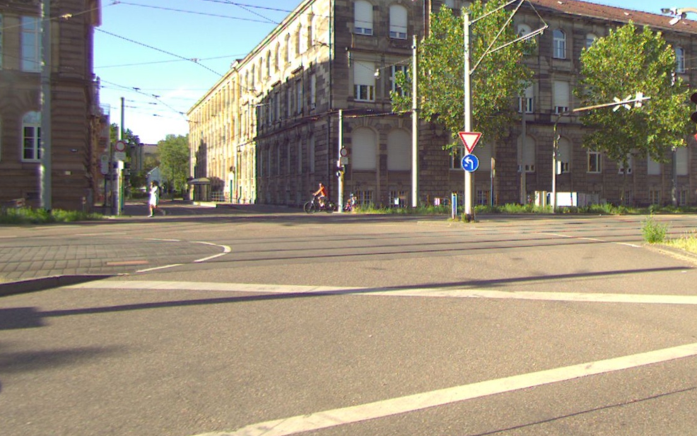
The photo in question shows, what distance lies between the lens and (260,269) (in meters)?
9.56

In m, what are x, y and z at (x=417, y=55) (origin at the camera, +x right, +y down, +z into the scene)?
(4.28, -9.54, 37.22)

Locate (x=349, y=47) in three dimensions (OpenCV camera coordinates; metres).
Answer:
(0.10, -11.27, 42.23)

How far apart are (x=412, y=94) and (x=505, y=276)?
2853cm

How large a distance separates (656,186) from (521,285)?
51.6 metres

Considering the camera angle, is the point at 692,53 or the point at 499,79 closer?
the point at 499,79

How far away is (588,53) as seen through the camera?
4041cm

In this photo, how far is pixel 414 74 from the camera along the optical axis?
1432 inches

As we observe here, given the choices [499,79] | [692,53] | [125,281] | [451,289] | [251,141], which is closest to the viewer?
[451,289]

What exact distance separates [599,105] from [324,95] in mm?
19259

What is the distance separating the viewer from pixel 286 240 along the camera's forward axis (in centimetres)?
1385

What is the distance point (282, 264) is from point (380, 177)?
3367 centimetres

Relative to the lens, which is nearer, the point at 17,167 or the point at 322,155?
the point at 17,167

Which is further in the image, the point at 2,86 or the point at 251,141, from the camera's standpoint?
the point at 251,141

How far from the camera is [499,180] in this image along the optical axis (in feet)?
150

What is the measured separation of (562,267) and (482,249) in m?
2.63

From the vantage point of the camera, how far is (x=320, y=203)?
3780 cm

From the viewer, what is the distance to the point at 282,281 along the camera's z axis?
8.53 metres

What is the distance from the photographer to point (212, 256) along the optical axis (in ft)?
36.0

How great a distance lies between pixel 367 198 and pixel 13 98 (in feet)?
64.5

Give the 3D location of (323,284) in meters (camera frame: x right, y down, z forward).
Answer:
(-0.30, 0.84, 8.41)

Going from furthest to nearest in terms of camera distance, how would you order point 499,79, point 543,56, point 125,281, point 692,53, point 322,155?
point 692,53, point 543,56, point 322,155, point 499,79, point 125,281

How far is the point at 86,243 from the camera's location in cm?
1379
